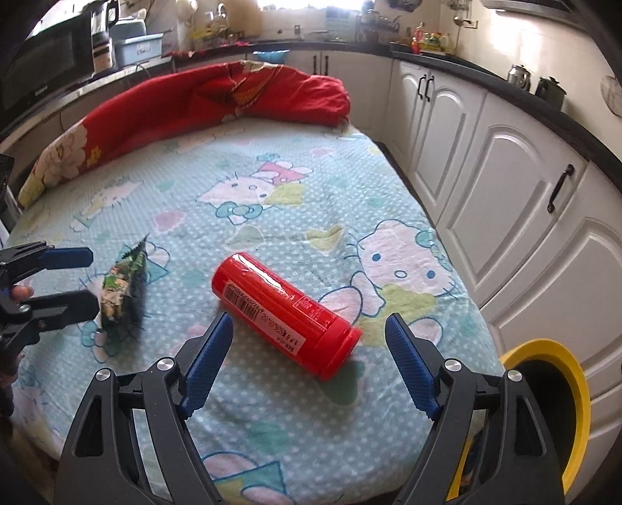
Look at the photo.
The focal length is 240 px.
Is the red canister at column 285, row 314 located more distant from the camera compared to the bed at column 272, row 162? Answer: no
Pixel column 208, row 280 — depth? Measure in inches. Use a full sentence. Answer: The depth of pixel column 208, row 280 is 6.4 inches.
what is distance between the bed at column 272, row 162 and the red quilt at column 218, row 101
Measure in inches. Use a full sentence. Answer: From the bed at column 272, row 162 to the red quilt at column 218, row 101 it is 8.9 inches.
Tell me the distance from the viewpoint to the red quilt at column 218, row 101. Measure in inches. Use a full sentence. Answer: The range from the camera to the red quilt at column 218, row 101 is 13.6 inches.
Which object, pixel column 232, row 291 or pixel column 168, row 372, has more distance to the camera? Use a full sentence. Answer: For pixel column 232, row 291 versus pixel column 168, row 372, the deeper object is pixel column 232, row 291.
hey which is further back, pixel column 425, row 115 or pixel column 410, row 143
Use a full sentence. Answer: Of pixel column 425, row 115 and pixel column 410, row 143, the camera is farther from pixel column 410, row 143.
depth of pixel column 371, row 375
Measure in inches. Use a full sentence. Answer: Looking through the camera, pixel column 371, row 375 is about 4.8 inches away.
